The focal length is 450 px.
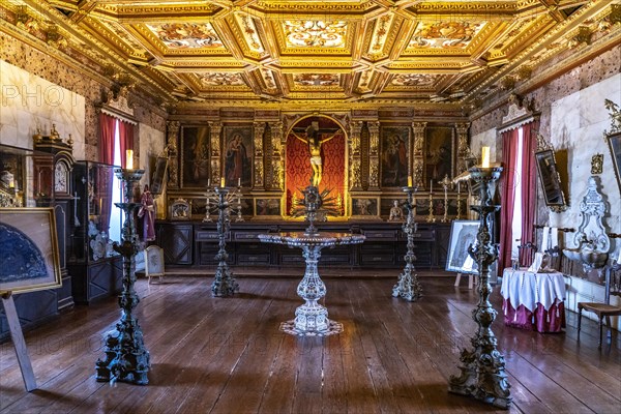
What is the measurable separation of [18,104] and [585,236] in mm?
8404

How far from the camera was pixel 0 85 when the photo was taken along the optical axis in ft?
19.5

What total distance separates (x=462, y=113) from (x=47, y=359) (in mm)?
11452

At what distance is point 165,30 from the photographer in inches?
296

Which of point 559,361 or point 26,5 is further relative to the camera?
point 26,5

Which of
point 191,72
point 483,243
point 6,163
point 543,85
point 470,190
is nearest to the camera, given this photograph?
point 483,243

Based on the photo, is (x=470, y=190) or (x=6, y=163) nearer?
(x=6, y=163)

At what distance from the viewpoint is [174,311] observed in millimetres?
7156

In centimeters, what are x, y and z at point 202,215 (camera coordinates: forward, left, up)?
(1276, 307, -25)

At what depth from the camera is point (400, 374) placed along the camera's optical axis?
4434 mm

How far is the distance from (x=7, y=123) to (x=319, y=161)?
26.3 ft

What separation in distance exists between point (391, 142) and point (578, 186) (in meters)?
6.23

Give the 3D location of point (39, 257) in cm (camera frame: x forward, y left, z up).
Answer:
(464, 280, -52)

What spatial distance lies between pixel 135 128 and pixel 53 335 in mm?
6049

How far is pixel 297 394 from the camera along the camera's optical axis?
155 inches

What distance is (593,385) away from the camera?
416 cm

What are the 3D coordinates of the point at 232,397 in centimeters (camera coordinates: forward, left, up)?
(385, 67, -164)

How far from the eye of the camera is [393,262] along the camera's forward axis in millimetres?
11586

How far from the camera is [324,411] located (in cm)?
361

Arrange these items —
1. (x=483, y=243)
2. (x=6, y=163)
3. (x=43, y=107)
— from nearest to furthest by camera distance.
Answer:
1. (x=483, y=243)
2. (x=6, y=163)
3. (x=43, y=107)

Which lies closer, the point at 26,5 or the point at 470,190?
the point at 26,5

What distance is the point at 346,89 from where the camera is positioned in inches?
456

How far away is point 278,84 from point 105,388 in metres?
8.45
